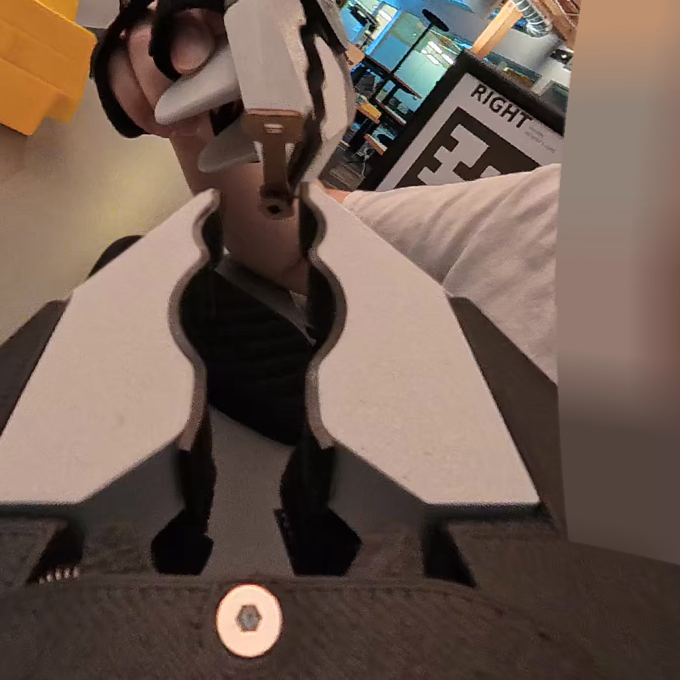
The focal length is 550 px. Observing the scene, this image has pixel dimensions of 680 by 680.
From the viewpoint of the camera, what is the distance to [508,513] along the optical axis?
0.071 metres

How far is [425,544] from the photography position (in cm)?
7.1

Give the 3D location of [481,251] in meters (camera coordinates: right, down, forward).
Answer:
(0.103, -0.073, 0.422)

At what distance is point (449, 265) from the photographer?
43.9 cm

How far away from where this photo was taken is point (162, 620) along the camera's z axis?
0.054 m

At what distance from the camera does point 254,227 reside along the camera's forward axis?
453 mm

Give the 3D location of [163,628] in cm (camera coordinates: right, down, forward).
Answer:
(-1.7, 2.5, 5.4)

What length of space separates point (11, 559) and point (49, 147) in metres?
0.438

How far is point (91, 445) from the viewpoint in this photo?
0.071 metres

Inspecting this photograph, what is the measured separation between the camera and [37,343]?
82 mm

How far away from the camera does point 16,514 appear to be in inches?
2.52

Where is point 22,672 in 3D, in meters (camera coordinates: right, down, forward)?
(-0.028, 0.028, 0.050)

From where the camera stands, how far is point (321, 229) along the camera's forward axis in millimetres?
114
